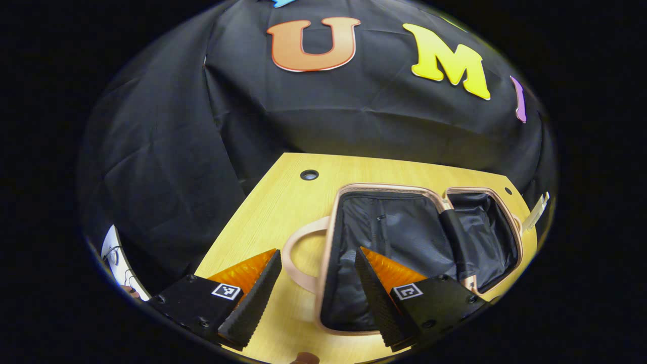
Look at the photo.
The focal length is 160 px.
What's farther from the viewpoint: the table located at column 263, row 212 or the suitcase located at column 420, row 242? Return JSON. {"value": "table"}
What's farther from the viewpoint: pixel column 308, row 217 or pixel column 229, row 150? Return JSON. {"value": "pixel column 229, row 150"}
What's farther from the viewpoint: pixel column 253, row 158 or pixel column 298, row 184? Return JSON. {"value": "pixel column 253, row 158"}
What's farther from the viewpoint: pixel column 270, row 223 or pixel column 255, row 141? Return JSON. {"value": "pixel column 255, row 141"}
